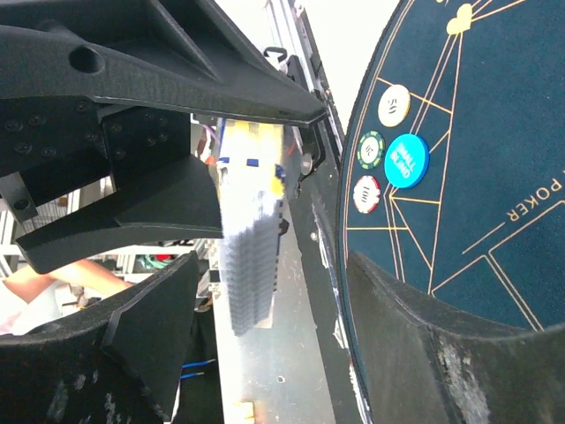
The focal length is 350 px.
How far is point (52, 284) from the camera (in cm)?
88.7
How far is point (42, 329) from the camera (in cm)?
7.3
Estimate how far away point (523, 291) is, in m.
0.230
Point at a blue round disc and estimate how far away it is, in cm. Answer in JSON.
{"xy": [407, 159], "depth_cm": 31.9}
